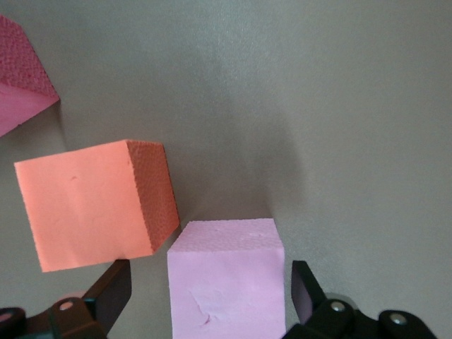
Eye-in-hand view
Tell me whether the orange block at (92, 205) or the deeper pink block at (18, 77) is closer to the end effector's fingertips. the orange block
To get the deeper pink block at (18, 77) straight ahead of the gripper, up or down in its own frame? up
